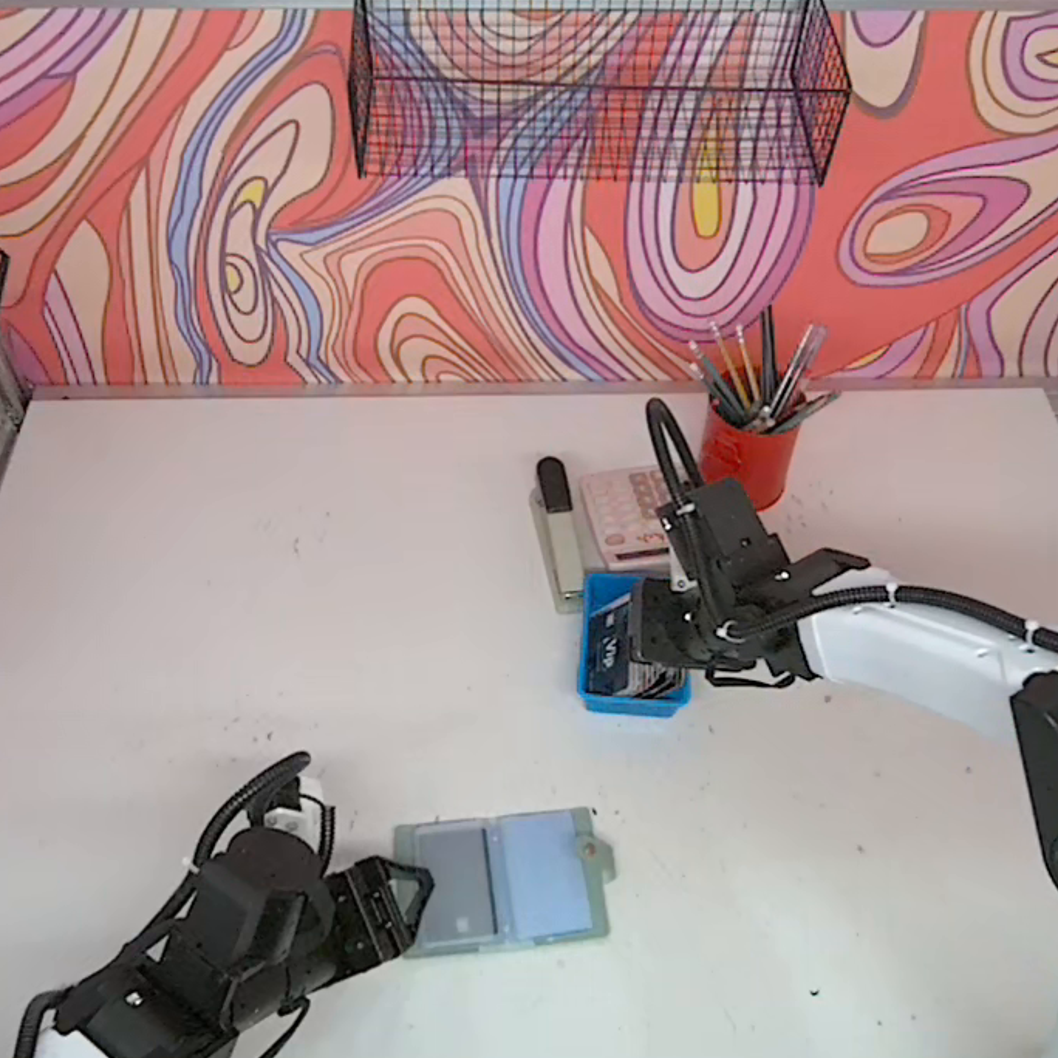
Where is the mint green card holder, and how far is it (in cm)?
(512, 879), 88.5 cm
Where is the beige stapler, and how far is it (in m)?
(554, 480), 1.093 m
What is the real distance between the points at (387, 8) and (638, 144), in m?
0.275
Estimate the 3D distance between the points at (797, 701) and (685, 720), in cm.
10.4
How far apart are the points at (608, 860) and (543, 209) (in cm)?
61.8
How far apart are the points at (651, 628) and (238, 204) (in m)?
0.588
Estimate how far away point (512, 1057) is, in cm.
82.3
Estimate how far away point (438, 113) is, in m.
1.047
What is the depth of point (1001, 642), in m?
0.581
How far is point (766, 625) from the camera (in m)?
0.715
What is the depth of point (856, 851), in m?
0.911
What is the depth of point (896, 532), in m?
1.125
